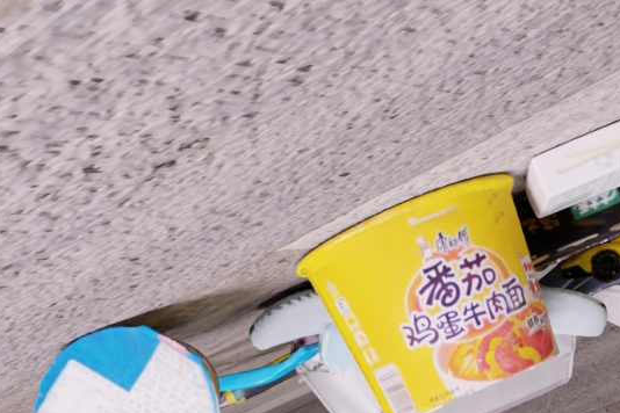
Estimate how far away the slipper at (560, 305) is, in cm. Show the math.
Edge pixels: (252, 323), (602, 307)
Physical size across the line of sight ≈ 24.3 cm
Size in pixels = √((602 - 252)² + (323 - 307)²) = 350 px
Focal length ≈ 1070 px
Depth = focal length × physical size / size in pixels = 1070 × 24.3 / 350 = 74.3 cm
